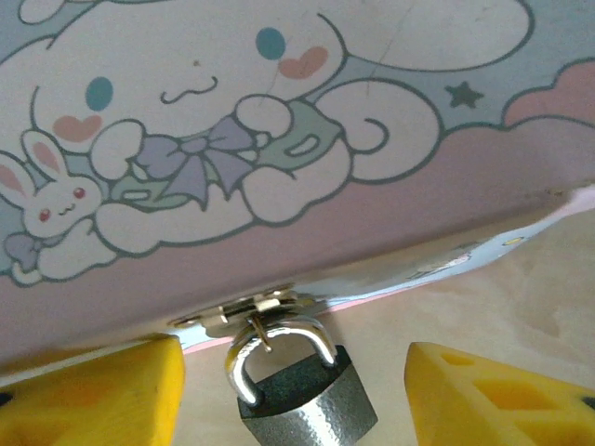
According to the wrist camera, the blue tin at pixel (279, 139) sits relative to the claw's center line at 58 millimeters up.
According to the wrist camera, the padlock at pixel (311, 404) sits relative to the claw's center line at 16 millimeters down.
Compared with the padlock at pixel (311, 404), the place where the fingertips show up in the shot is higher.
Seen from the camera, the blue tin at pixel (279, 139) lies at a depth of 63 millimeters.
